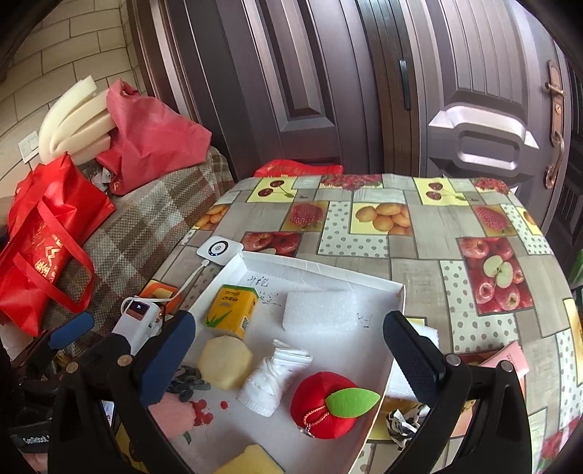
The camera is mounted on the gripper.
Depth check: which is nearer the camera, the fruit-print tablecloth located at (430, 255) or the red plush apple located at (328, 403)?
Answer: The red plush apple.
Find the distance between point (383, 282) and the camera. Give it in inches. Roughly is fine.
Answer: About 10 in.
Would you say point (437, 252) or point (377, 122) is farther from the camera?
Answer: Point (377, 122).
